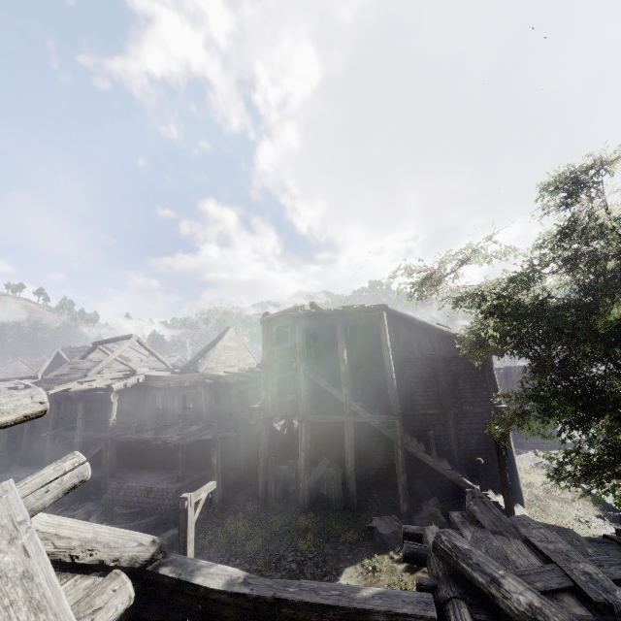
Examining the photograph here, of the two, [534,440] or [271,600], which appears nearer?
[271,600]

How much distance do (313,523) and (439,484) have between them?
264 inches

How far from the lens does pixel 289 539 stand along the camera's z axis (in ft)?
43.2

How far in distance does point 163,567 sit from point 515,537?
5861mm

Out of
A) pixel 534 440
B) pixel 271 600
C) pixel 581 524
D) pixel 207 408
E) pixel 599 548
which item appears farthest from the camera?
pixel 534 440

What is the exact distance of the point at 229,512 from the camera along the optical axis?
15.3m

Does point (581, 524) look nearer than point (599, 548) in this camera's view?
No

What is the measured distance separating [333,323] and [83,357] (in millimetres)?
23190

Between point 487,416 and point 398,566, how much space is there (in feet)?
27.3

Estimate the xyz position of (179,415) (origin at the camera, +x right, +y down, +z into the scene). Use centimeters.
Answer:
(-822, 658, 1941)

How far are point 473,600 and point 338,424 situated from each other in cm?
1424

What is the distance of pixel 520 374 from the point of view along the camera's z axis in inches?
960

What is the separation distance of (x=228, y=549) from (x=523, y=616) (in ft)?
42.9

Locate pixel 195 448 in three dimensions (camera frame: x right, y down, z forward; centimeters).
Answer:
(-696, 837, 1880)

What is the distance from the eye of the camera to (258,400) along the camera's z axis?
2634 cm

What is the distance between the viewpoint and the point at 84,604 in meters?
1.78

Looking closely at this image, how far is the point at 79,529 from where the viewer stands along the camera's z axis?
3.53 meters

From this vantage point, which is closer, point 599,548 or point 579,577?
point 579,577

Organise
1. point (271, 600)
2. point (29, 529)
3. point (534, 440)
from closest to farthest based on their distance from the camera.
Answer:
point (29, 529) → point (271, 600) → point (534, 440)

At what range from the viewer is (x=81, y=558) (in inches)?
140

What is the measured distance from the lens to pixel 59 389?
19.0 meters

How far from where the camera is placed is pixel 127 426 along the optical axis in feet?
66.5

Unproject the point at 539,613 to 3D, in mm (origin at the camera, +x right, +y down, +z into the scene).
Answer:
(2333, 3082, 3156)
